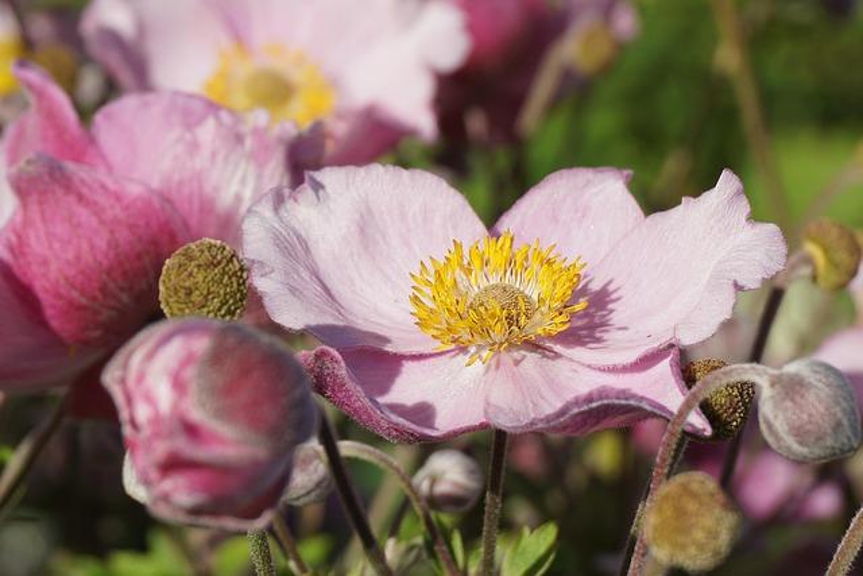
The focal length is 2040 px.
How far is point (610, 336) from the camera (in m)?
0.249
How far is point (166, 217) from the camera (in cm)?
25.3
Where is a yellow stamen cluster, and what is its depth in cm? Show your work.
Location: (495, 296)
Opposite edges: (411, 305), (577, 285)
Apparent size = √((577 − 411)² + (305 − 285)²) = 167 px
True size ≈ 2.1 cm
Distance = focal length × true size / apparent size = 2040 × 2.1 / 167 = 25.7 cm
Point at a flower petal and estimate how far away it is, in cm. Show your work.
Location: (353, 252)
Opposite edges: (254, 282), (475, 215)
Apparent size = √((475 − 254)² + (282 − 215)²) = 231 px
True size ≈ 2.9 cm
Distance = focal length × true size / apparent size = 2040 × 2.9 / 231 = 25.6 cm
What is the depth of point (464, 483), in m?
0.249
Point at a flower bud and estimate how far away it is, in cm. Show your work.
Location: (208, 421)
Opposite edges: (173, 321), (248, 526)
Apparent size = √((248 − 173)² + (526 − 321)²) = 218 px
True size ≈ 2.1 cm
Distance = focal length × true size / apparent size = 2040 × 2.1 / 218 = 19.7 cm
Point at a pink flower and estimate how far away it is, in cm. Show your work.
Location: (502, 296)
Opposite edges: (259, 292), (769, 275)
Apparent size = √((769 − 259)² + (292 − 275)²) = 510 px
True size ≈ 6.2 cm
Distance = focal length × true size / apparent size = 2040 × 6.2 / 510 = 24.8 cm
